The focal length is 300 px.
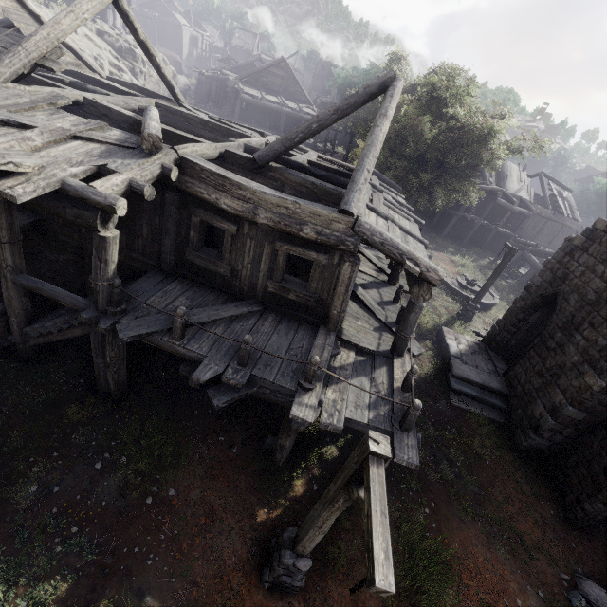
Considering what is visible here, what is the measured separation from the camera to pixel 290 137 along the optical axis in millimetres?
8797

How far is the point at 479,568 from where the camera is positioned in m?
7.41

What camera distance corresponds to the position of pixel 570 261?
1195 centimetres

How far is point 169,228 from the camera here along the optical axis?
7.84m

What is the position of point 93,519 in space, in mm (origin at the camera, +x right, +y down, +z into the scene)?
(-4183, 4296, 6043)

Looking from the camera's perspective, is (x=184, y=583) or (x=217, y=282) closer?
(x=184, y=583)

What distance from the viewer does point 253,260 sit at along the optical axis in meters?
7.91

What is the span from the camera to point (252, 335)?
746cm

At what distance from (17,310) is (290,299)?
6553 millimetres

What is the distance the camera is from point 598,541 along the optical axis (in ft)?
30.6

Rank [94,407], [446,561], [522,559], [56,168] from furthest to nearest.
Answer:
[522,559], [94,407], [446,561], [56,168]

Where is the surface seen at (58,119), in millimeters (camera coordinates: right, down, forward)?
(-5478, -4101, 6781)

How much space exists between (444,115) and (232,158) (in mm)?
16514

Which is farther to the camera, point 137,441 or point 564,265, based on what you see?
point 564,265

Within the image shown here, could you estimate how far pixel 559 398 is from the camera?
33.2 feet

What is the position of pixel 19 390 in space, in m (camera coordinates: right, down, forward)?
(-6.88, 2.10, 7.36)

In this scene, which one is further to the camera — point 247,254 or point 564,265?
point 564,265

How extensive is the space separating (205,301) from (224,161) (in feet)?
14.9

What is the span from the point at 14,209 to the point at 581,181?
103 m

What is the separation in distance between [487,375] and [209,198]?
12977 millimetres

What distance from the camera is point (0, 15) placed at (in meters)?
10.7

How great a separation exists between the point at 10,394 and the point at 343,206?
29.6 ft

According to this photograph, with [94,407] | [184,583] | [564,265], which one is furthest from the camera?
[564,265]
